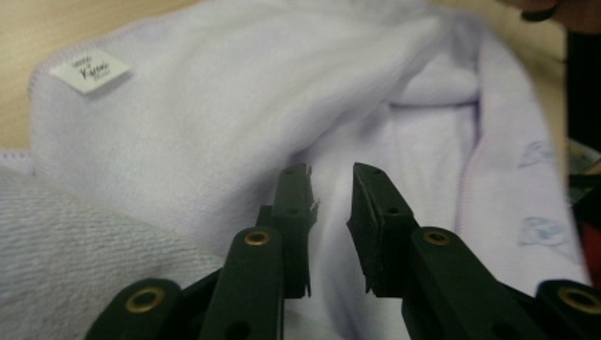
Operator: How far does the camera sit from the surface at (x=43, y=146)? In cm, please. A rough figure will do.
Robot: 14
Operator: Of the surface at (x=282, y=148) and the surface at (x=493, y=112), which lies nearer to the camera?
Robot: surface at (x=282, y=148)
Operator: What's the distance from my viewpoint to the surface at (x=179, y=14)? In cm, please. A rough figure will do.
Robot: 21
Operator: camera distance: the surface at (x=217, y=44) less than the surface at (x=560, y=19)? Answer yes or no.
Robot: yes
